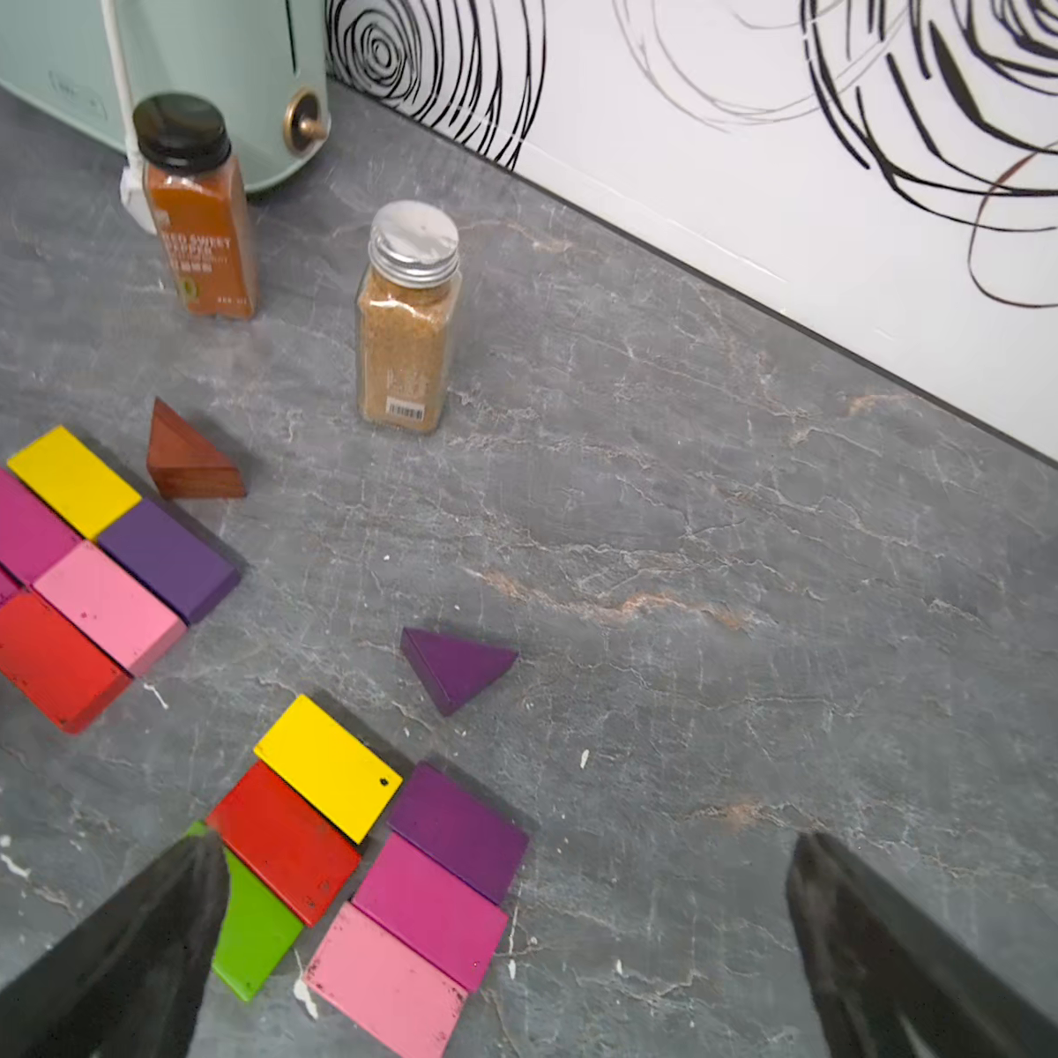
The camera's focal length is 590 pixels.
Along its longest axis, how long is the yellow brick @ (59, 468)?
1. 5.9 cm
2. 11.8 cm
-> 1
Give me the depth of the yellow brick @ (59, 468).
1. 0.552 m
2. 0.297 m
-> 2
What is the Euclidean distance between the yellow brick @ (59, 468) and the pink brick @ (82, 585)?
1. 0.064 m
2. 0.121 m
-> 1
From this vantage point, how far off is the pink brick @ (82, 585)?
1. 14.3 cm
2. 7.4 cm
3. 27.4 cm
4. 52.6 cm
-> 3
